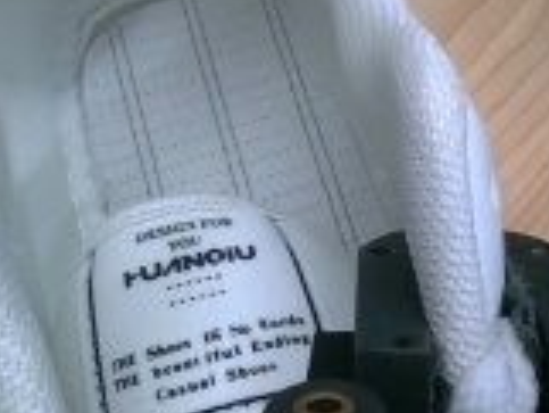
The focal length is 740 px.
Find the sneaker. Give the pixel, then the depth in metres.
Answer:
(172,196), 0.167 metres

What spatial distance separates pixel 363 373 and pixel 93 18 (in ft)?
0.44

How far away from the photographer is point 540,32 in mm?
269

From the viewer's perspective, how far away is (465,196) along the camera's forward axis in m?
0.08

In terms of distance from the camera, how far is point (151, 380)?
114 millimetres

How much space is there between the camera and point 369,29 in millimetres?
103

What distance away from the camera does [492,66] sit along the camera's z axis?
25.7cm

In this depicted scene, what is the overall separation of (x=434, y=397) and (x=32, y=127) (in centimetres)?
11.8

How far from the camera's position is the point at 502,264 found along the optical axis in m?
0.09

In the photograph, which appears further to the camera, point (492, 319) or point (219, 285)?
point (219, 285)

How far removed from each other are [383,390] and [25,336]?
0.154 feet

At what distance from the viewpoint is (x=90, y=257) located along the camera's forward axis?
0.15 meters

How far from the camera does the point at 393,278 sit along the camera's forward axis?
92mm

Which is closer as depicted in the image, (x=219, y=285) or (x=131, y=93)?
(x=219, y=285)

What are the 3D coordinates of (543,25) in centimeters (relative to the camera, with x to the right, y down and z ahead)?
(10.0, -6.7, 27.1)

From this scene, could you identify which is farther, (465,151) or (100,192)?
(100,192)

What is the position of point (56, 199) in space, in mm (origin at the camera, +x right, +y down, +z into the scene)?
(-45, -1, 164)
